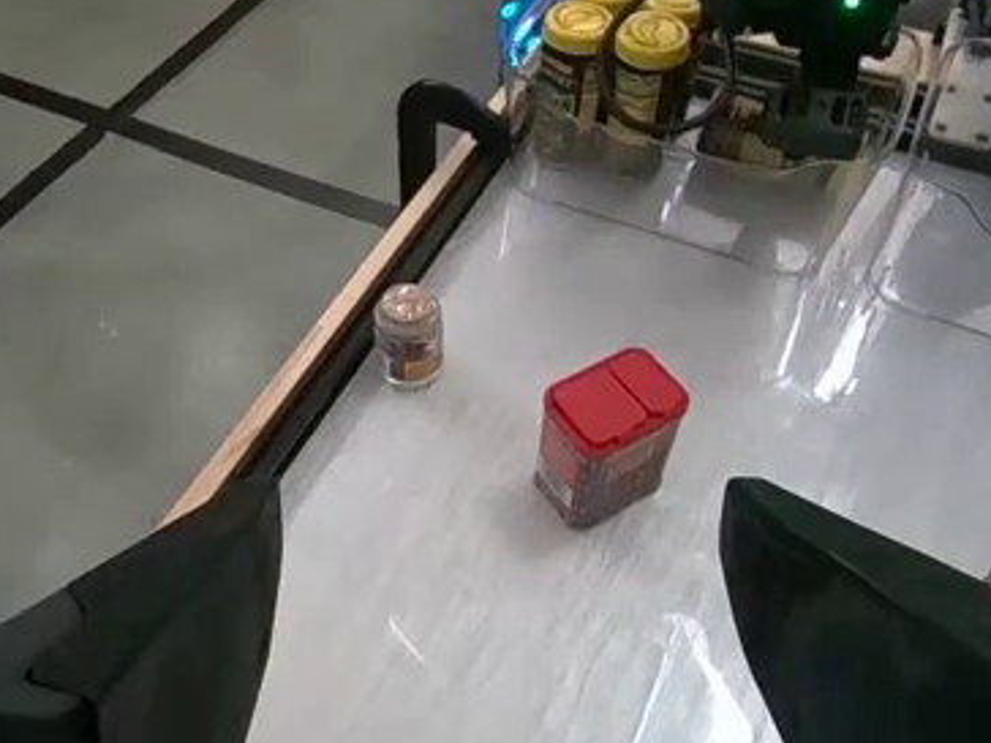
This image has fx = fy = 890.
Q: Quick one: lateral offset from the jaws to the small jar near (409, 308)?
A: 2.4 centimeters to the left
Q: How far in front of the tool tip does the small jar near (409, 308) sit along the tool axis, ignoring sideways offset?
A: approx. 40.0 centimeters
